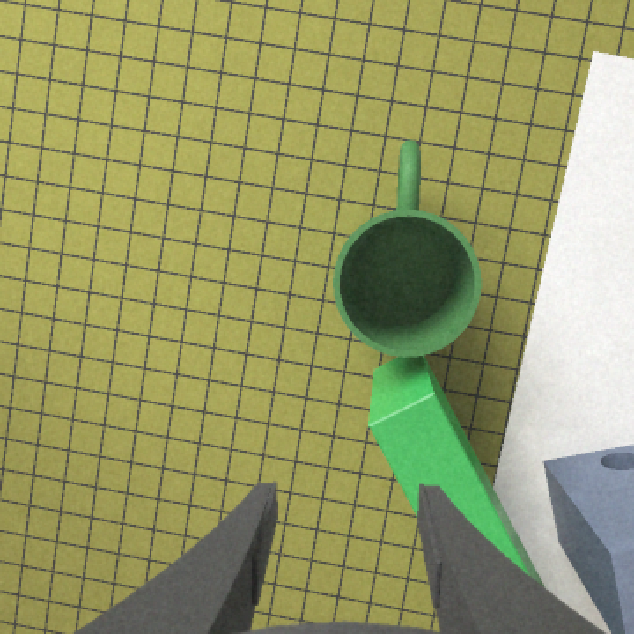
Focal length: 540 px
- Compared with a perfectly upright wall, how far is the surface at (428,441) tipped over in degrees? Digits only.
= 90
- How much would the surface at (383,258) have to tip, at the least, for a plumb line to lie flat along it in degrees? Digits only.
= 90
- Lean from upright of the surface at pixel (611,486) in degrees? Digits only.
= 0
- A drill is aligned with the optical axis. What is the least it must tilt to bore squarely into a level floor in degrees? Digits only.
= 11
